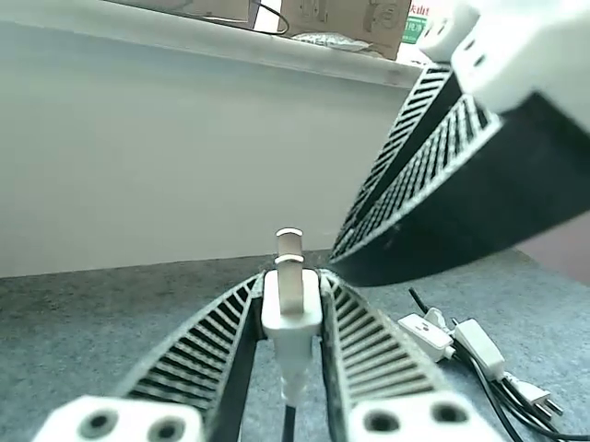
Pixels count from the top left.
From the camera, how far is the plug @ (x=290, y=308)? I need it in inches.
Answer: Maybe 4.3 inches.
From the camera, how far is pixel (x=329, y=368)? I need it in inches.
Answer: Maybe 3.8 inches.
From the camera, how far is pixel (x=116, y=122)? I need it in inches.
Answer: Maybe 16.5 inches.
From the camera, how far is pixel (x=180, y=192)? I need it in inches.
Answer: Maybe 18.7 inches.
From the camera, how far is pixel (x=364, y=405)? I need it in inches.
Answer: Maybe 3.0 inches.
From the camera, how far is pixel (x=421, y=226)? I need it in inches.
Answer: Maybe 3.1 inches.
